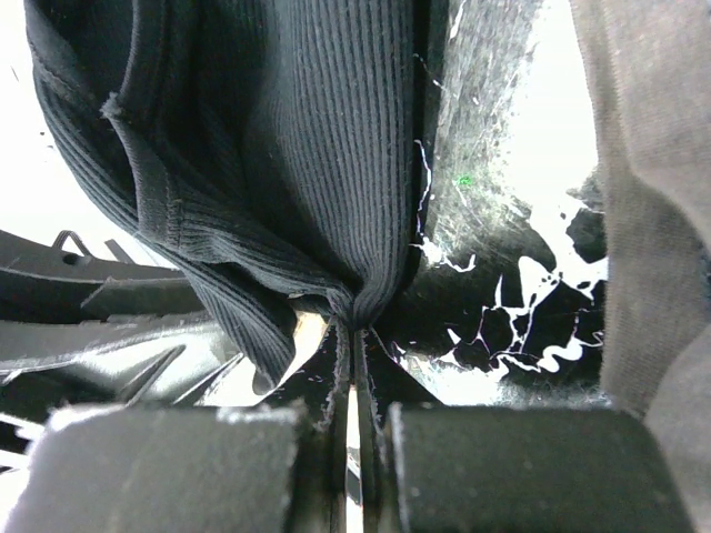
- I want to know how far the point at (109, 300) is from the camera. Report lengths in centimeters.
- Around 17.1 centimeters.
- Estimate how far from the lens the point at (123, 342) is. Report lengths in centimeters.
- Around 14.8 centimeters.
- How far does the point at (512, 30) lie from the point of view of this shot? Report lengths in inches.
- Around 2.8 inches.
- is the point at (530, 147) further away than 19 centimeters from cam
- No.
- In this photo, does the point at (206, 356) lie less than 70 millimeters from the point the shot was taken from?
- No.
